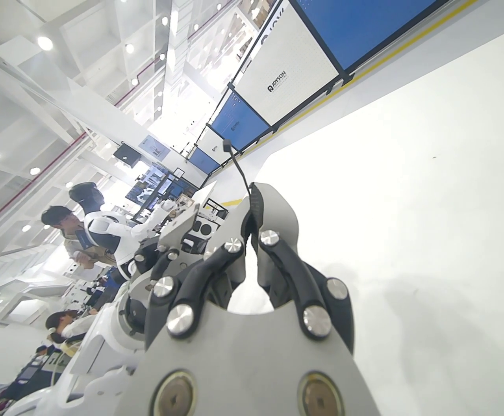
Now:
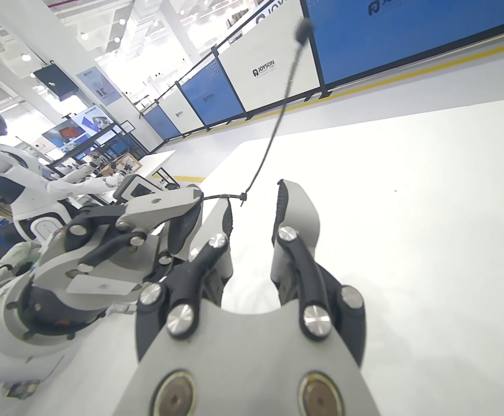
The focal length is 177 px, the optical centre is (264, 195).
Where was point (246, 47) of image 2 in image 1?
[257, 69]
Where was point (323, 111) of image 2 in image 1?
[349, 96]
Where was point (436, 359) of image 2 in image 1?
out of view
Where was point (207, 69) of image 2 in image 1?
[229, 102]
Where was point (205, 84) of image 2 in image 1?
[230, 115]
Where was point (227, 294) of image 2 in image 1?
hidden
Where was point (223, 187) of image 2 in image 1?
hidden
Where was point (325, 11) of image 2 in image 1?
[321, 4]
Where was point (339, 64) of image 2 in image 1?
[351, 45]
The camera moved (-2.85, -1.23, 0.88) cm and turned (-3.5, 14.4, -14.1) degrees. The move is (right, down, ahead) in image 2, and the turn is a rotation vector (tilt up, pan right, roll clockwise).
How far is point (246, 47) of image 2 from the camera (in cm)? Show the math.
Same point in image 1: (257, 69)
Lens distortion: small
Without the rotation = (257, 69) rotated by (3.5, -14.4, 14.1) degrees = (245, 46)
Shift in x = 245 - 246 = -1 px, too small to triangulate
Depth ≈ 219.1 cm
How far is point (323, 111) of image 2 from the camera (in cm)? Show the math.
Same point in image 1: (349, 96)
Lens distortion: small
Without the rotation = (349, 96) rotated by (3.5, -14.4, 14.1) degrees = (322, 109)
Shift in y = 109 - 111 = -2 px, too small to triangulate
Depth ≈ 196.2 cm
